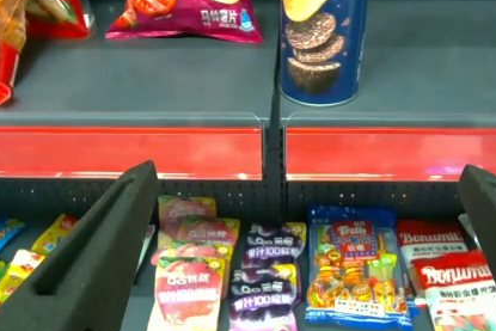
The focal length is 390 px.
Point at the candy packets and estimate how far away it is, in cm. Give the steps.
Pixel: (354, 265)
Edges: (309, 266), (402, 270)
Span in pixels = sqrt((402 - 309)^2 + (270 - 266)^2) = 93 px
Physical span: about 15.5 cm
Depth = focal length * physical span / span in pixels = 390 * 15.5 / 93 = 65.0 cm
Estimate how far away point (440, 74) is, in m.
0.361
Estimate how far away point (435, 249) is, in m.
0.679
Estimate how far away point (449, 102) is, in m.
0.322
